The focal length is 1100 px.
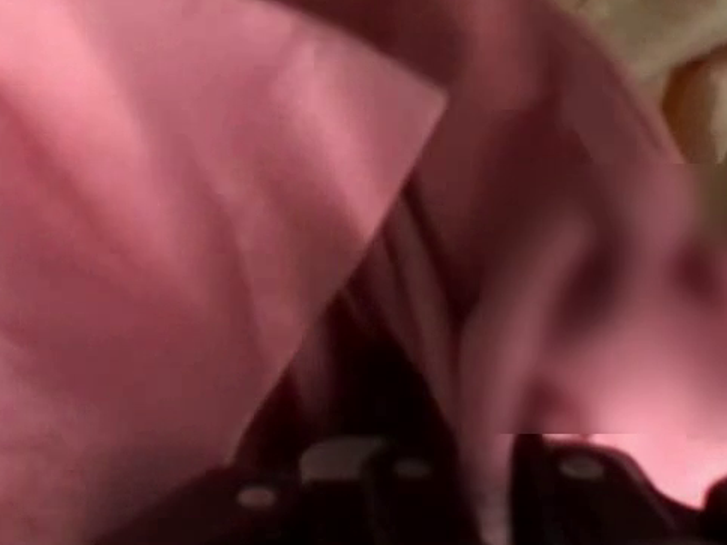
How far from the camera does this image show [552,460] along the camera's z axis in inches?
5.42

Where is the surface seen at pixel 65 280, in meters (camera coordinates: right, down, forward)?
(-0.040, 0.001, 0.143)

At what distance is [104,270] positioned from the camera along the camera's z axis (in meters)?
0.14

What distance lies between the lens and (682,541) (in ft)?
0.36

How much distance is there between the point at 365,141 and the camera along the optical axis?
138mm

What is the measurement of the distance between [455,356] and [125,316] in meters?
0.04

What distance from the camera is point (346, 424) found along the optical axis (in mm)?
149

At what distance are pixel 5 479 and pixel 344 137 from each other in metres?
0.06

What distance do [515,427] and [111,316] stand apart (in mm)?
55

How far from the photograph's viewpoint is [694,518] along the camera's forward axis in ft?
0.41

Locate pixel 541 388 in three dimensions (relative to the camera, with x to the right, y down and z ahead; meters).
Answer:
(0.023, 0.015, 0.150)

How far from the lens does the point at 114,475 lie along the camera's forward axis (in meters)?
0.14

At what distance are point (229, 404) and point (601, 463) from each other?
4.6 centimetres

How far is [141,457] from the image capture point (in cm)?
14.3
